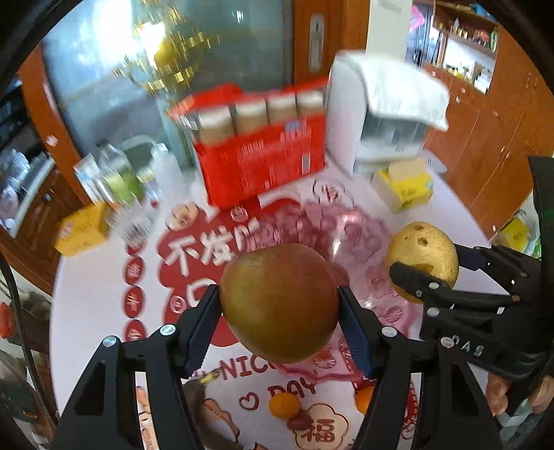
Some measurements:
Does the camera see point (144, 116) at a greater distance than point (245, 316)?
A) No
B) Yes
B)
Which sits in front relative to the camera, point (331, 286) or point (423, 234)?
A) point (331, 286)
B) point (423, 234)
A)
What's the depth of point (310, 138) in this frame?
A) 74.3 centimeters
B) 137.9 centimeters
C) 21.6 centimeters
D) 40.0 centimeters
D)
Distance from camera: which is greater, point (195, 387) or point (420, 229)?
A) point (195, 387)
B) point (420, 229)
A)
